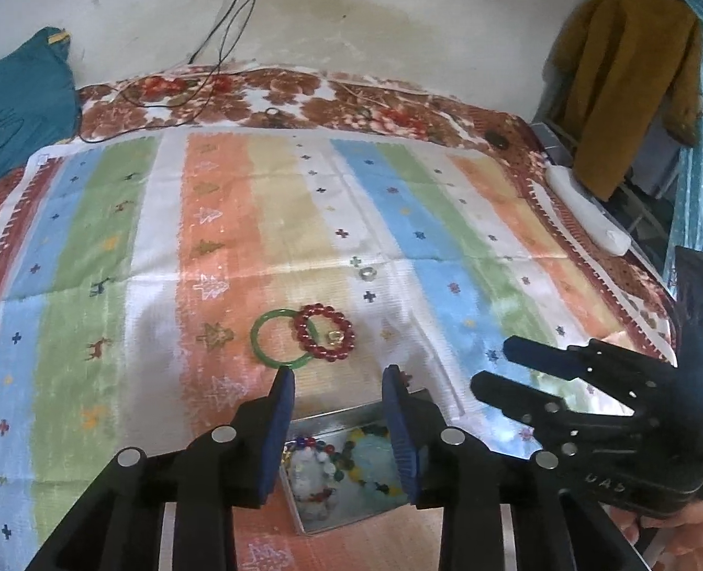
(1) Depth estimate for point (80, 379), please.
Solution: 23.0 cm
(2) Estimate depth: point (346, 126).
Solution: 76.7 cm
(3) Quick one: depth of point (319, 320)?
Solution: 36.7 cm
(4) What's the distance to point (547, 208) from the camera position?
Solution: 82.2 cm
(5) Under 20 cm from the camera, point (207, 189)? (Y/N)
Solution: N
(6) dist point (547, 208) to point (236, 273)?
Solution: 88.6 cm
